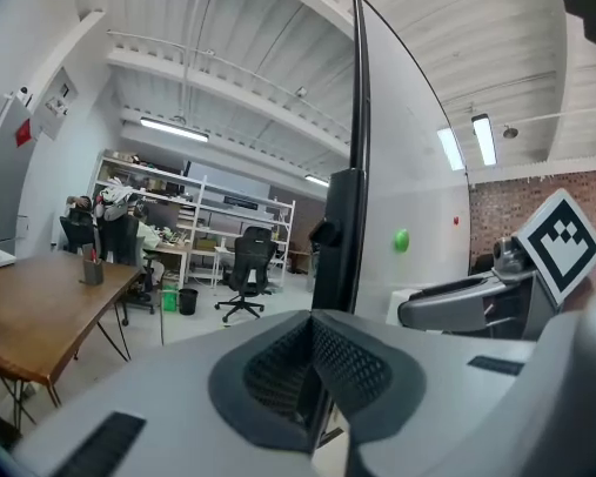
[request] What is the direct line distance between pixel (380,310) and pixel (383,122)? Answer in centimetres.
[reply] 28.1cm
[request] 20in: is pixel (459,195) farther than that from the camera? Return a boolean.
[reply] true
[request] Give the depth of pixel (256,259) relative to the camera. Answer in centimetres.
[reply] 242.5cm
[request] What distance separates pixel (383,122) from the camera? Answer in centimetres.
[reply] 22.2cm
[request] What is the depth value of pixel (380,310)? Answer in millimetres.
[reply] 223mm
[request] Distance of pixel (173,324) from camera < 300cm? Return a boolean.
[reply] true
